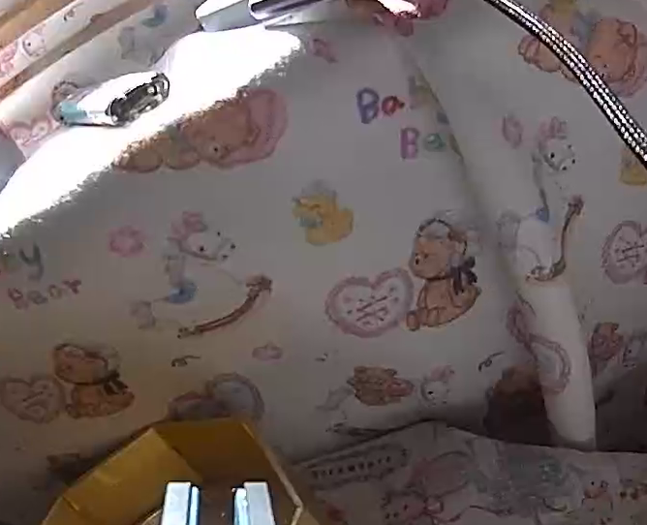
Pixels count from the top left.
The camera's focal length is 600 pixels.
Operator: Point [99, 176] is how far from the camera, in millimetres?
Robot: 157 millimetres.
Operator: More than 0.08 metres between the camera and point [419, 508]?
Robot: Yes.
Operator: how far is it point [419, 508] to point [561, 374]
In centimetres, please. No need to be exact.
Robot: 6 centimetres.
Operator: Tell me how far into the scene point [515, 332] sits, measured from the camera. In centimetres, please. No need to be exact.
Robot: 20 centimetres.
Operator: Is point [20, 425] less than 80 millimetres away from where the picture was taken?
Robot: No.
